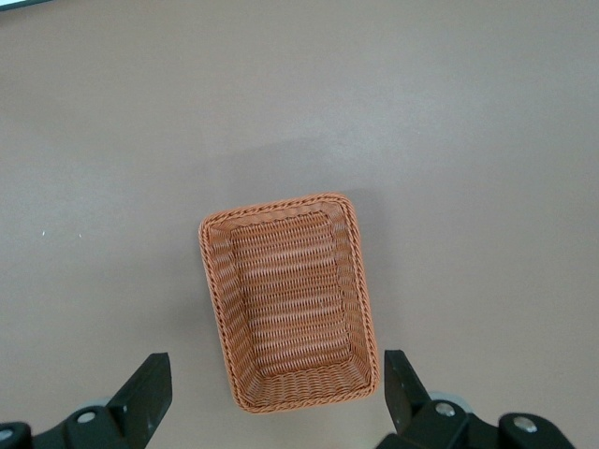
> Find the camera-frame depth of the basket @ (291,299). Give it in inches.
About 24.8 in from the camera.
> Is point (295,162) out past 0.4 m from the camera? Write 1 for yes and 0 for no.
1
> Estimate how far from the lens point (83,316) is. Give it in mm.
646 mm from the camera.
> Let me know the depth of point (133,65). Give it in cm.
Looks like 58.6 cm.
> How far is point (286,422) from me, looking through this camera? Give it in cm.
That's 66.0 cm.
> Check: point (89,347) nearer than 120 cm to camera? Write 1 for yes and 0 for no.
1
